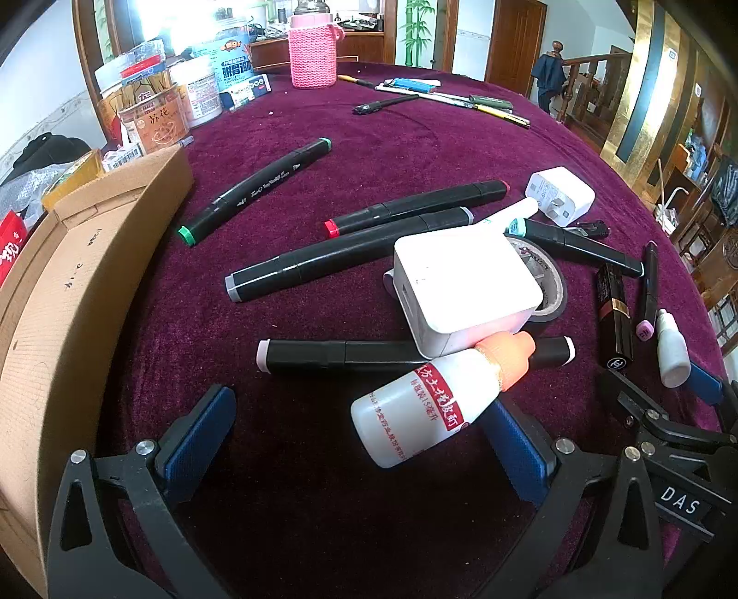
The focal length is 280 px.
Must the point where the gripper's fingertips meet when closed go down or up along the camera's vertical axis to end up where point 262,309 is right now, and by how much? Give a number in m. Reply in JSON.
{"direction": "up", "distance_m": 0.031}

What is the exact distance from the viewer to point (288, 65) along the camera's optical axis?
1.328 ft

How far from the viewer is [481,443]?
0.098m

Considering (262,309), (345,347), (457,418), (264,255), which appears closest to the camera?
(457,418)

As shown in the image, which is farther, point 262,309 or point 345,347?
point 262,309

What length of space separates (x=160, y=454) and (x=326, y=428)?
0.063 meters

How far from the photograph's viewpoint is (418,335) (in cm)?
9.9

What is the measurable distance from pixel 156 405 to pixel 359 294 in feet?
0.379

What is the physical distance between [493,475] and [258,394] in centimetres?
10.4

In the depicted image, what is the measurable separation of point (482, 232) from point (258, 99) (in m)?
0.434

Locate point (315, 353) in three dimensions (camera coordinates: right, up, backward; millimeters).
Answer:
(-15, -19, -108)

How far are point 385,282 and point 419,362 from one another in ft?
0.168

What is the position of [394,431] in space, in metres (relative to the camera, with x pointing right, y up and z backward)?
(0.012, -0.038, -0.078)

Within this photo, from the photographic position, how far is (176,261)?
0.510 feet

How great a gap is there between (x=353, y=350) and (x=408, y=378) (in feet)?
0.086

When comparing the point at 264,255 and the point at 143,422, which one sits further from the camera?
the point at 264,255

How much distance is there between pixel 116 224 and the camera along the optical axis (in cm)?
17.2

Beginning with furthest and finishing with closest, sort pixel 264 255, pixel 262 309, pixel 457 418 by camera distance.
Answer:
1. pixel 264 255
2. pixel 262 309
3. pixel 457 418

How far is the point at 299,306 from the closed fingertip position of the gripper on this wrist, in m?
0.043

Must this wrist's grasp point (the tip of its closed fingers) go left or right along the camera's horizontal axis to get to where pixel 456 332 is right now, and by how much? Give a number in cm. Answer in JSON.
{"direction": "right", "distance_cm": 3.3}

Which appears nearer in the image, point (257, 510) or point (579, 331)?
point (257, 510)

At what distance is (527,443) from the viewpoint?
0.217 feet

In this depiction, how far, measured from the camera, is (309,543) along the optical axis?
0.077 meters

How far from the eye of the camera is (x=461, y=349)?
96 millimetres

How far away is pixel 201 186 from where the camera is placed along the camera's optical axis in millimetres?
204

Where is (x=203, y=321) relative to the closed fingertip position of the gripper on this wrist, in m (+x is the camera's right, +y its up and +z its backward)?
(-0.077, 0.025, -0.001)

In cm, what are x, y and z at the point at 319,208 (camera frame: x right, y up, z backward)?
(-2.3, 6.2, -18.0)
